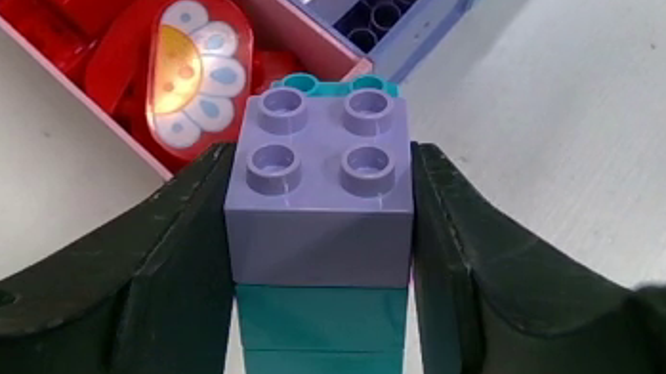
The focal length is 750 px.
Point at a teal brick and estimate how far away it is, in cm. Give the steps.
Position in the image: (355, 319)
Endpoints: (239, 318), (405, 318)
Apparent size = 405 - 239 = 166 px
Actual size ≈ 3.1 cm
Depth = focal length · actual size / apparent size = 750 · 3.1 / 166 = 14.0 cm
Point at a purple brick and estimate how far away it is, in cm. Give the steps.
Position in the image: (321, 180)
Endpoints: (319, 98), (319, 285)
Apparent size = 285 - 98 = 187 px
Actual size ≈ 3.4 cm
Depth = focal length · actual size / apparent size = 750 · 3.4 / 187 = 13.6 cm
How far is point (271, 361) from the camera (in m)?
0.146
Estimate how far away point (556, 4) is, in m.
0.347
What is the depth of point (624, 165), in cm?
32.0
